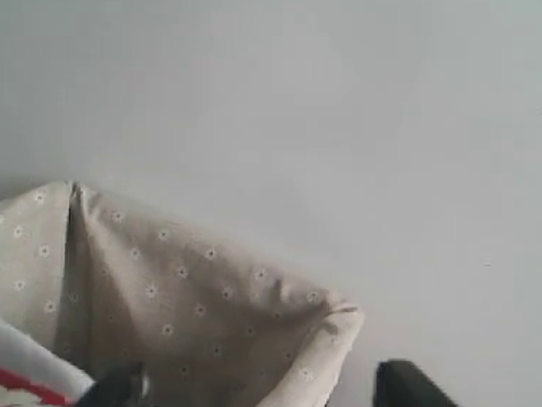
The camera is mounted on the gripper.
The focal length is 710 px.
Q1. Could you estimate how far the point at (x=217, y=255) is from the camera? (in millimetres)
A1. 549

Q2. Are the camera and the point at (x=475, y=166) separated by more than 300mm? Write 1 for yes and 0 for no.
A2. 1

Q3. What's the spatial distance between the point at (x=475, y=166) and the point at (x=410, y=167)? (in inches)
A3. 1.7

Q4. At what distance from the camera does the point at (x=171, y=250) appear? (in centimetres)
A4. 56.6

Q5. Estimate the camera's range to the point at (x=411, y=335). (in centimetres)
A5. 52.3

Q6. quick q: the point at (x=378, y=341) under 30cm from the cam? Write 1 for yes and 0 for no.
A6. 0

